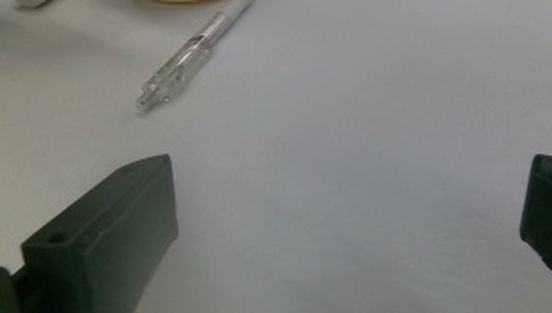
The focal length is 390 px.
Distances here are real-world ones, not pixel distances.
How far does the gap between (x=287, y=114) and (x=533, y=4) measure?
21.4cm

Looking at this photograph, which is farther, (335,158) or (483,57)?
(483,57)

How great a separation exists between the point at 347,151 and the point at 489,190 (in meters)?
0.06

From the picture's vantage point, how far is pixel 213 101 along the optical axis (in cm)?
20.6

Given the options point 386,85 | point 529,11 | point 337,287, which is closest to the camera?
point 337,287

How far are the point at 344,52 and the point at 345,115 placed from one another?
0.06 m

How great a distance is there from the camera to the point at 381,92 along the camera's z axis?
20.2cm

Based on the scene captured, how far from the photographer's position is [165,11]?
28.3 centimetres

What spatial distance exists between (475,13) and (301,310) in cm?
24.0

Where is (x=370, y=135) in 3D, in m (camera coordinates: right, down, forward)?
(0.045, -0.010, 0.180)

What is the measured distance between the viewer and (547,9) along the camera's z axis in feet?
0.83

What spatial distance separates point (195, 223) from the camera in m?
0.15

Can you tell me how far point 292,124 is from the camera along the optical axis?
7.46 inches

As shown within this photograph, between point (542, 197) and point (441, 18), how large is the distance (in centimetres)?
21.5

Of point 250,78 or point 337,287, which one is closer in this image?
point 337,287

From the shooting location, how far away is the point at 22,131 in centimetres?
20.1

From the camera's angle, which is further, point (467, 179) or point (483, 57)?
point (483, 57)

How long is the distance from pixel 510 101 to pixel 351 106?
84 mm

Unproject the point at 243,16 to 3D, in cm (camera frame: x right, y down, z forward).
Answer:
(-2.2, -9.8, 27.1)

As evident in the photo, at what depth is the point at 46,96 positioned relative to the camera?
0.22 metres

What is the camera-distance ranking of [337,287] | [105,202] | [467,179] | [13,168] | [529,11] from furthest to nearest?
[529,11], [13,168], [467,179], [337,287], [105,202]

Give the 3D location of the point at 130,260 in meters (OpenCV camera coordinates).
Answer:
(-0.026, 0.019, 0.072)

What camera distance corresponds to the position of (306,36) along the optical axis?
248 mm
